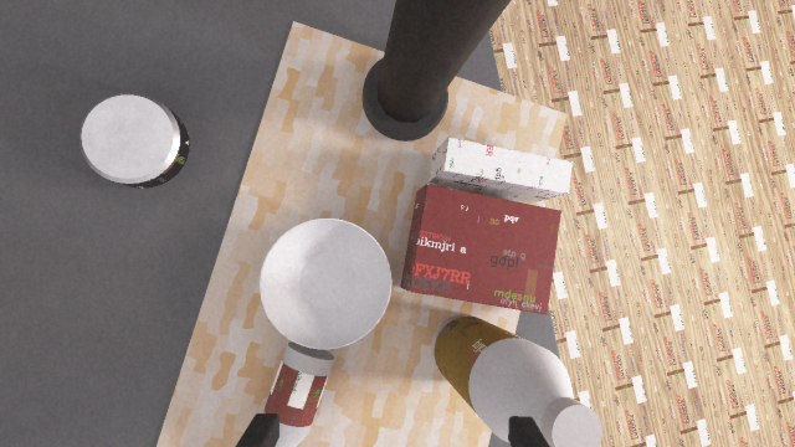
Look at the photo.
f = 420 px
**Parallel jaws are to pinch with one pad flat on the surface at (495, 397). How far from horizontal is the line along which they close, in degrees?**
27°

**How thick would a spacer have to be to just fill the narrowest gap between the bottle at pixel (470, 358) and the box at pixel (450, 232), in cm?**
1.6 cm

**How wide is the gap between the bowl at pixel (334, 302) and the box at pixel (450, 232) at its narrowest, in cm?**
1.4 cm

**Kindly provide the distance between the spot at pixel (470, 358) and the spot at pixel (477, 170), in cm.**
16.7 cm

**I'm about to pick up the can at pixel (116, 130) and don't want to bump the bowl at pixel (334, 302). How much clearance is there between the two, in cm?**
12.1 cm

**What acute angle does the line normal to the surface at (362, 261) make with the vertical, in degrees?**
37°

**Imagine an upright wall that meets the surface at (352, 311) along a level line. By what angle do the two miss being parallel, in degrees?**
53°

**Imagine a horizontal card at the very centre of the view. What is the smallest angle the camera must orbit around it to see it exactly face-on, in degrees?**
9°

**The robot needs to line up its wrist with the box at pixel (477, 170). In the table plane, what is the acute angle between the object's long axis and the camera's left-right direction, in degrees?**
9°

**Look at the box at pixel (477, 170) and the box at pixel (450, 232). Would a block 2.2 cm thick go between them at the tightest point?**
no

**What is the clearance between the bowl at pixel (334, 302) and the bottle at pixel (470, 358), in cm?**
6.4 cm

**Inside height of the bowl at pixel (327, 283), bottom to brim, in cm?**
3.8 cm

